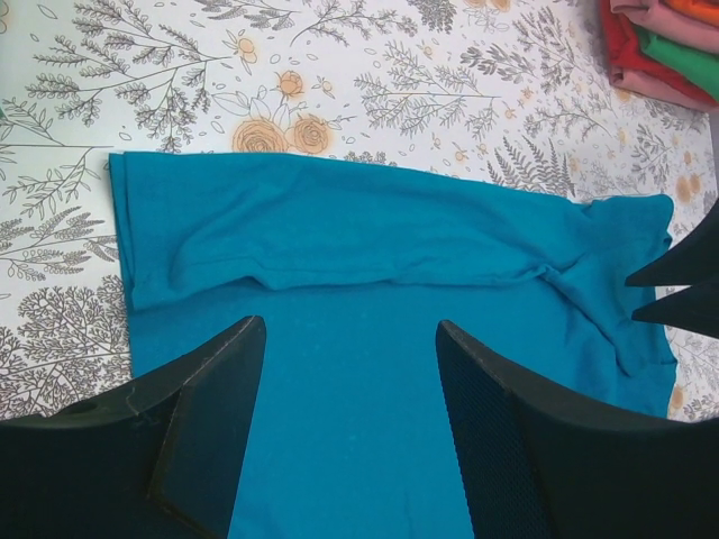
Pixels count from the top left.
Estimate the distance between the camera and pixel (x=495, y=189). Use m. Just the number. 0.403
Find the depth of pixel (x=228, y=82). Use m. Just the number. 0.294
Estimate how far from the lens pixel (x=167, y=416) is. Use m. Just the number. 0.074
Quick check: how far is pixel (x=396, y=340) from pixel (x=228, y=82)? Use m. Just the number. 0.220
